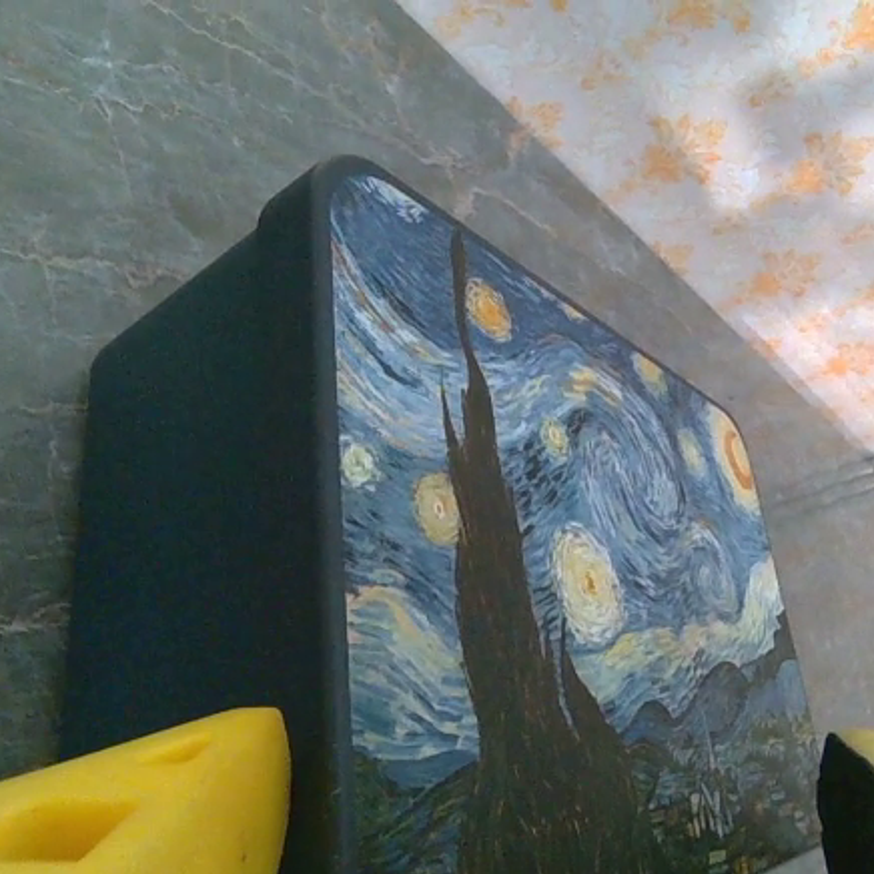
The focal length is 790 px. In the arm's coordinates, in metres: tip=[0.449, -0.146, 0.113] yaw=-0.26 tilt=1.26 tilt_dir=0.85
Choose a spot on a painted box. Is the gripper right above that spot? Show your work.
Painted box: pixel (399, 506)
Where the gripper would land: (435, 796)
Offset right in the image ≈ -0.012 m
Offset up in the image ≈ 0.039 m
Image right, in the arm's axes = (cos(yaw), sin(yaw)) = (cos(-0.26), sin(-0.26)) = (0.966, -0.257)
Image up, in the arm's axes = (-sin(yaw), cos(yaw)) = (0.257, 0.966)
Move = offset right * image right + offset up * image up = -0.012 * (0.966, -0.257) + 0.039 * (0.257, 0.966) = (-0.002, 0.041) m
Target = tip + move = (0.449, -0.146) + (-0.002, 0.041) = (0.447, -0.105) m
Length of the move = sqrt((-0.002)^2 + 0.041^2) = 0.041 m
Lined up (within 0.02 m)? 0.041 >= 0.02, so no
